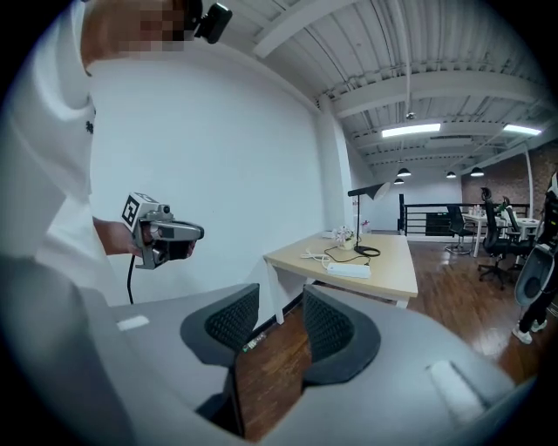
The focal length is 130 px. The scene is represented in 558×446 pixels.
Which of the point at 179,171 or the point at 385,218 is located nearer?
the point at 179,171

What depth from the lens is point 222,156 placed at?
31.37 inches

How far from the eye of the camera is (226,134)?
0.799m

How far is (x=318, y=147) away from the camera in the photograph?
174.3 centimetres

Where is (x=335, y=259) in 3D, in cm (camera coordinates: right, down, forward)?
(37.4, 25.5, 83.9)

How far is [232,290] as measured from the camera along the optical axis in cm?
8.7

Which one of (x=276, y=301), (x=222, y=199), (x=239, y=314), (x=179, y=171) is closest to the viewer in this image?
(x=239, y=314)

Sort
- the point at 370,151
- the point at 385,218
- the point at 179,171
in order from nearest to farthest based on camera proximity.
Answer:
the point at 179,171 → the point at 370,151 → the point at 385,218

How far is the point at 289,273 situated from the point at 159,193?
48.64 inches

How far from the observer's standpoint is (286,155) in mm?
1240

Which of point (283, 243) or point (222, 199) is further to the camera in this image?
point (283, 243)

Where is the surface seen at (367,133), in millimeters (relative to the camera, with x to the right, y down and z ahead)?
(2353, -2378, 2771)

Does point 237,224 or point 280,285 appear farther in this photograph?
point 280,285

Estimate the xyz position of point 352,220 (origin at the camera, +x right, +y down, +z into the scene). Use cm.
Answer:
(120.8, -1.5, 203.3)

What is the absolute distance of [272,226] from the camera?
3.691 ft

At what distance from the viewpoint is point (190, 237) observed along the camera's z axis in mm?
216

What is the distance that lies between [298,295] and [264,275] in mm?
626

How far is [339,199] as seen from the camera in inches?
69.56

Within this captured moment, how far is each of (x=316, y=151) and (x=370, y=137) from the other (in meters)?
2.610

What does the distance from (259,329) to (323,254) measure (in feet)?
2.991

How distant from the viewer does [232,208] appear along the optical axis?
0.863m

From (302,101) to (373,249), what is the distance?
6.573ft

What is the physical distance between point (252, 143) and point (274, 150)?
0.238 meters
